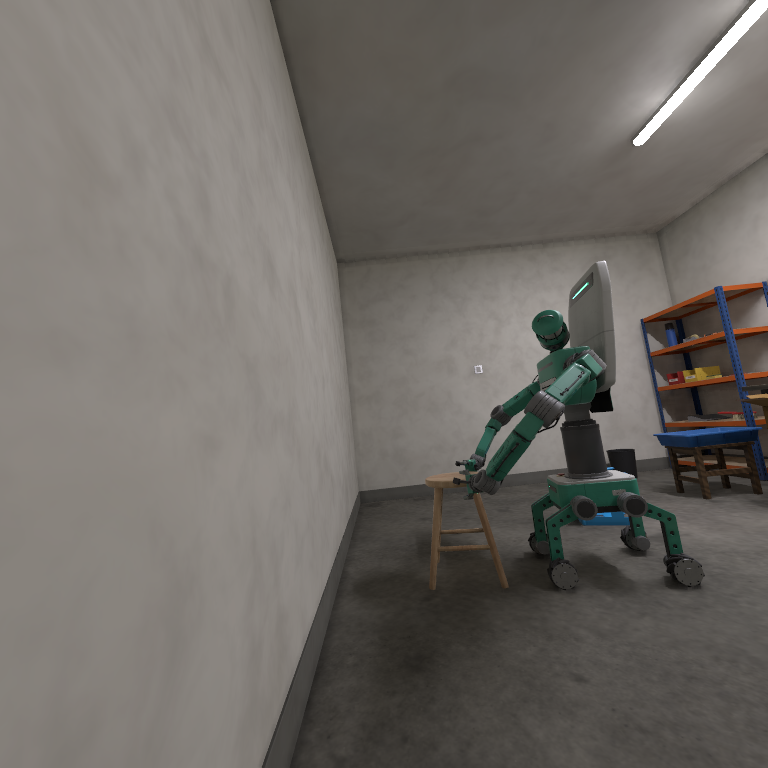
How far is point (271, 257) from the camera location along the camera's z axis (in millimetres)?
1117

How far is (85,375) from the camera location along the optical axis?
349 millimetres

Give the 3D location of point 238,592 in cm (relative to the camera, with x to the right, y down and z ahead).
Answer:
(-25.9, 37.1, 63.6)

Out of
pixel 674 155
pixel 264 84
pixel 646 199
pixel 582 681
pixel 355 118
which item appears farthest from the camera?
pixel 646 199

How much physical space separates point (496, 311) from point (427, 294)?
2.561 ft

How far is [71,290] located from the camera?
1.125 feet

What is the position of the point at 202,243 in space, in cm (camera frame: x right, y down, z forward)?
(-32.4, -25.1, 63.8)

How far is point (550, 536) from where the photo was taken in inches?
59.11

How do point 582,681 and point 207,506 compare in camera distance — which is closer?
point 207,506

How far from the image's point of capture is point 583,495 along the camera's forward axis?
153.4 cm

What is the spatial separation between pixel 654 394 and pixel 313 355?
3868mm

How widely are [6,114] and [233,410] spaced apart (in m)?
0.488

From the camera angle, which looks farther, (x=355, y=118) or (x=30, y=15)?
(x=355, y=118)

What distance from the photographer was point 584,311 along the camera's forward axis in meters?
1.686

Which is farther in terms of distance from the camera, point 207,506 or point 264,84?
point 264,84

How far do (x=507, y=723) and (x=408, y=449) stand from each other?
9.477 ft

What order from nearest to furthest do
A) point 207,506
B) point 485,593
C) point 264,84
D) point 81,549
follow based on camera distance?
1. point 81,549
2. point 207,506
3. point 264,84
4. point 485,593

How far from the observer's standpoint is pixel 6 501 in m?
0.264

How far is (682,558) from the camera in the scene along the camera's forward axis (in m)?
1.358

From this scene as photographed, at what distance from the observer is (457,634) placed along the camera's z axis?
1.204 m

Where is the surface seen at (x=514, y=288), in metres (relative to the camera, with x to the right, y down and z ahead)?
(1.448, -1.060, 3.963)

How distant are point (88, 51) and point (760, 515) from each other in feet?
10.390

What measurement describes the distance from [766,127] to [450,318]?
2.711 meters
